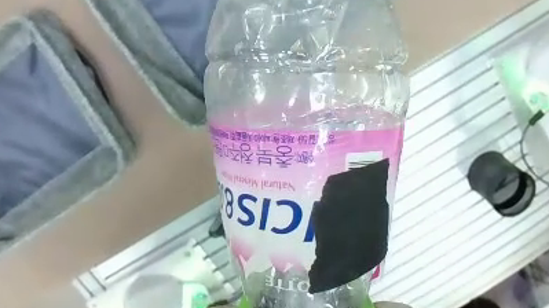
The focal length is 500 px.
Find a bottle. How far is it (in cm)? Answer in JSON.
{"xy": [306, 85], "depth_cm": 9.7}
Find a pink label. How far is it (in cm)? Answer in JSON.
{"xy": [273, 172], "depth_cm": 10.0}
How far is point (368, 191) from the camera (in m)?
0.104
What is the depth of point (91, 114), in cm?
52.1
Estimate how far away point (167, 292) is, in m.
0.805
